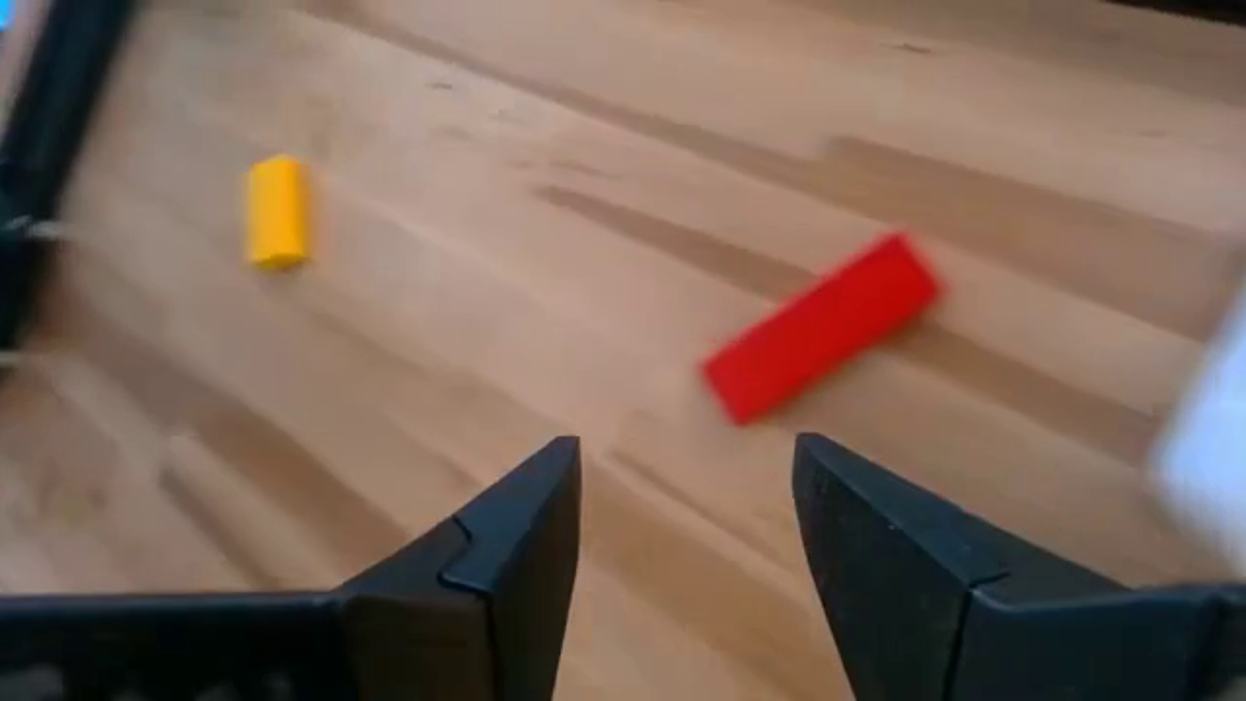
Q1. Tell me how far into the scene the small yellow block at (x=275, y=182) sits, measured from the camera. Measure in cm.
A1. 35.8 centimeters

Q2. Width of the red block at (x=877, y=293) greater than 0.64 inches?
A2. Yes

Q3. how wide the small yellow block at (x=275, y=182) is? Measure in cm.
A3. 3.5 centimeters

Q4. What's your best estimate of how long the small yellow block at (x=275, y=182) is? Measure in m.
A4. 0.064 meters

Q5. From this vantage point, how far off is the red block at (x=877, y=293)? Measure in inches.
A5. 8.9 inches

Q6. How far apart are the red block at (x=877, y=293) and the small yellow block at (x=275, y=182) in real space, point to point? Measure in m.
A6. 0.329 meters

